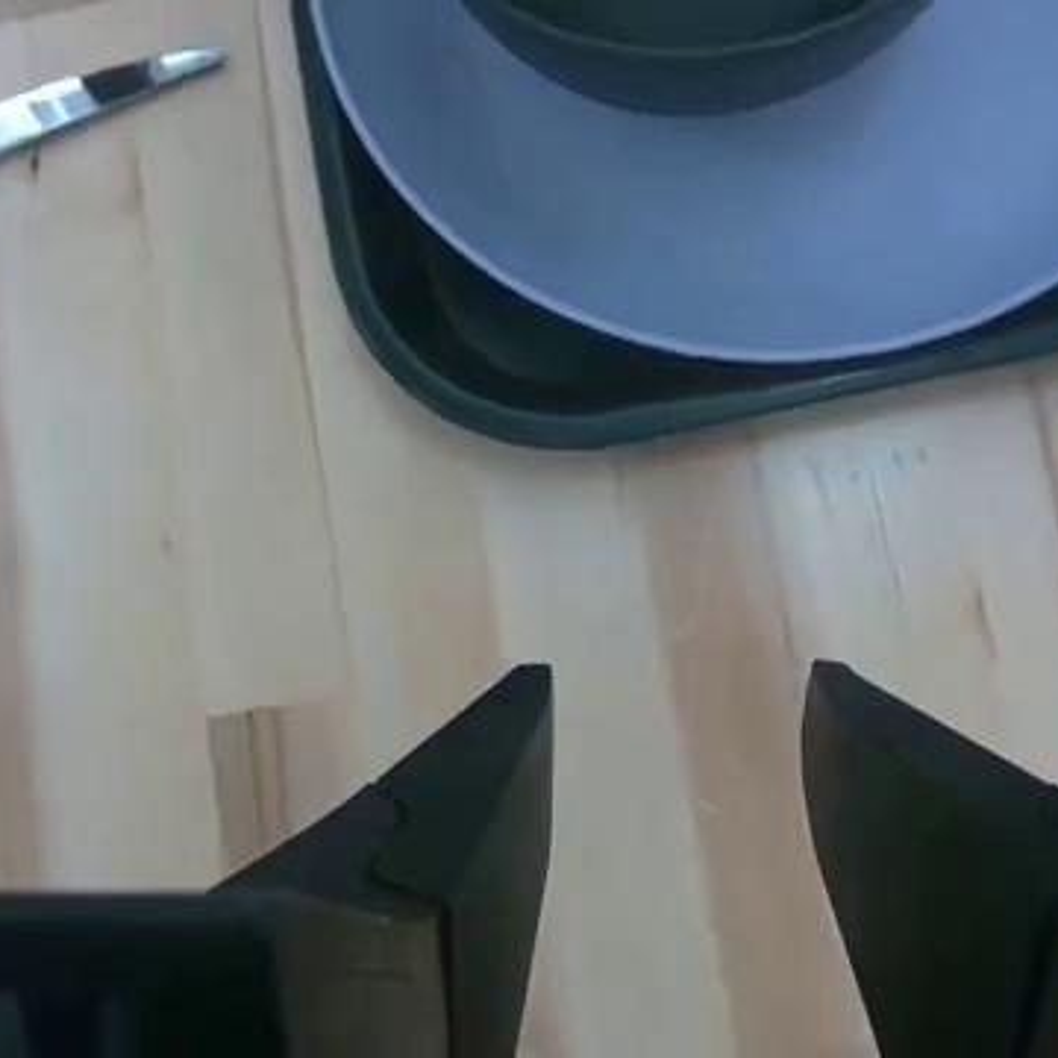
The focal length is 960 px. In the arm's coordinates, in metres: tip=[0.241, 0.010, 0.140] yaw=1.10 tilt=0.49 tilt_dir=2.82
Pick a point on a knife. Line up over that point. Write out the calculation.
Knife: pixel (63, 104)
Going straight down, the gripper lands at: (669, 670)
Gap right in the image ≈ -0.184 m
Gap up in the image ≈ 0.172 m
Image right, in the arm's axes = (cos(yaw), sin(yaw)) = (cos(1.10), sin(1.10)) = (0.454, 0.891)
Image up, in the arm's axes = (-sin(yaw), cos(yaw)) = (-0.891, 0.454)
Move = gap right × image right + gap up × image up = -0.184 × (0.454, 0.891) + 0.172 × (-0.891, 0.454) = (-0.237, -0.086) m
New position = tip + move = (0.241, 0.010) + (-0.237, -0.086) = (0.004, -0.076) m
Distance to move = √((-0.237)² + (-0.086)²) = 0.252 m
Already lined up (within 0.02 m)? 0.252 ≥ 0.02, so no
